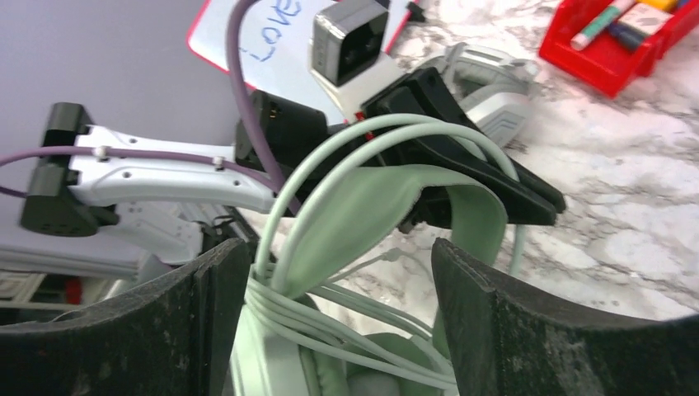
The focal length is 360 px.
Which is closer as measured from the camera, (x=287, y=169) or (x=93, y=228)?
(x=287, y=169)

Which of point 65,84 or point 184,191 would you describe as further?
point 65,84

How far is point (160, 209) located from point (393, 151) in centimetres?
39.0

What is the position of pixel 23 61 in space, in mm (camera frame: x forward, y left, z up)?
(581, 539, 227)

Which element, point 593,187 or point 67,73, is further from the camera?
point 67,73

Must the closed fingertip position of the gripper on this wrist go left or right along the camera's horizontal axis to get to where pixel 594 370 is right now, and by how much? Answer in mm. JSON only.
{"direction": "right", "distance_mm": 41}

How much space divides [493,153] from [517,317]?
152mm

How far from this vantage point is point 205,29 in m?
0.586

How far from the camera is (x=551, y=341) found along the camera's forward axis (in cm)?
5.9

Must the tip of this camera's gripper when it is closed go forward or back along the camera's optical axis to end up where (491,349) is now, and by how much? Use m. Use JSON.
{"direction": "back", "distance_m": 0.065}

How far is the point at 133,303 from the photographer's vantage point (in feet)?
0.268

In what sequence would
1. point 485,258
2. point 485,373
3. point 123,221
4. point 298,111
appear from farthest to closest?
point 123,221, point 298,111, point 485,258, point 485,373

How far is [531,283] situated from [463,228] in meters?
0.269

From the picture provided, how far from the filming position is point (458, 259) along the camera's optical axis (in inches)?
4.50

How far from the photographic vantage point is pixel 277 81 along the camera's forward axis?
0.617m

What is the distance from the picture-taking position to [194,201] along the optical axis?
1.166ft

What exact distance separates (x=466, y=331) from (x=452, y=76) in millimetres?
446

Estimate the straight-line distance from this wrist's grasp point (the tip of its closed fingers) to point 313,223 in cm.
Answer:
2.5

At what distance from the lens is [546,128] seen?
48.3 cm

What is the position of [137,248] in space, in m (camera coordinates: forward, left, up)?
(0.899, 0.543, -0.123)

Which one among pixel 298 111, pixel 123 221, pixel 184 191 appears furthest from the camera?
pixel 123 221

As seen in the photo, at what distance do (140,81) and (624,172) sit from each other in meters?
0.817

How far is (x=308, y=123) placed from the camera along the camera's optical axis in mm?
280

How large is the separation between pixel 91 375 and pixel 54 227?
37.4 cm

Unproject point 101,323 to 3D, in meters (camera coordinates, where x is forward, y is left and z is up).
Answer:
(0.065, 0.046, -0.023)

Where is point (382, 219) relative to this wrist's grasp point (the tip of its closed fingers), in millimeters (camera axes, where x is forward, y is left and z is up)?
(24, -20, 9)

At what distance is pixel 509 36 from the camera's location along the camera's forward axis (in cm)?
55.2
